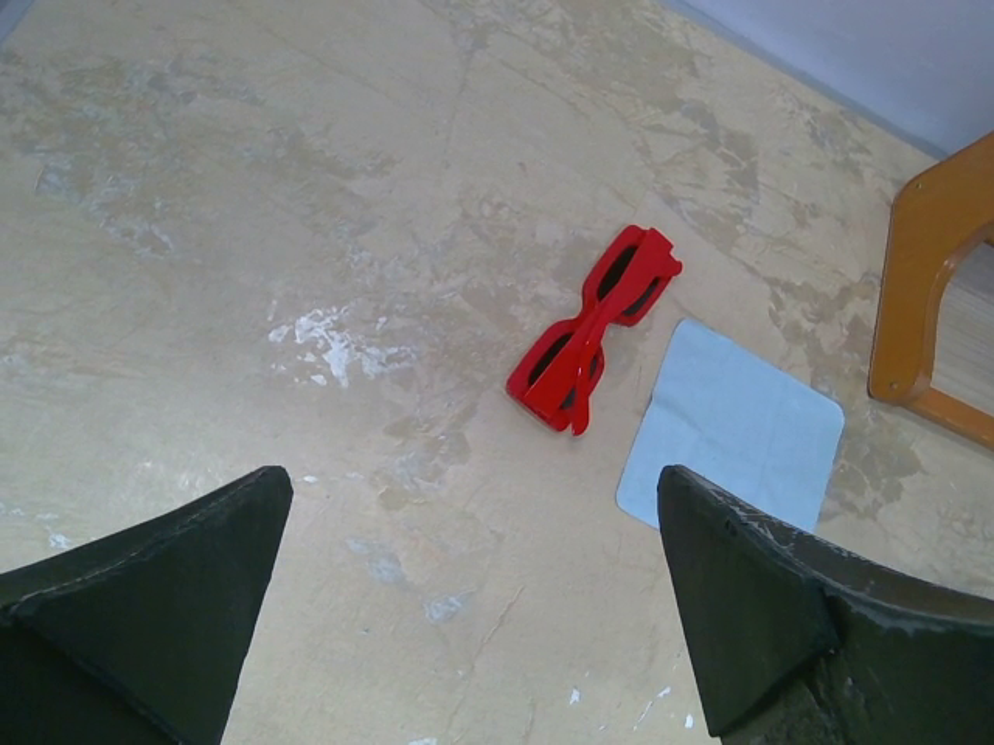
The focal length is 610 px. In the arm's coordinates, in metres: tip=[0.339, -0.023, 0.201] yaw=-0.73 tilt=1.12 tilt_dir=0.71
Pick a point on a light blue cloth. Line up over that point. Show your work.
Light blue cloth: at (730, 418)
Where the gripper would land: (391, 514)
Gap right in the picture ≈ 0.213 m
Gap up in the picture ≈ 0.063 m
Picture right, in the arm's axes = (cos(yaw), sin(yaw)) = (cos(-0.73), sin(-0.73)) = (0.745, -0.667)
Picture up, in the arm's axes = (-sin(yaw), cos(yaw)) = (0.667, 0.745)
Move = gap right · picture right + gap up · picture up = 0.213 · (0.745, -0.667) + 0.063 · (0.667, 0.745) = (0.201, -0.095) m
Goal = tip + move = (0.339, -0.023) + (0.201, -0.095) = (0.540, -0.118) m
Length of the move = √(0.201² + (-0.095)²) = 0.222 m
Lined up to begin with (within 0.02 m)? 0.222 ≥ 0.02, so no
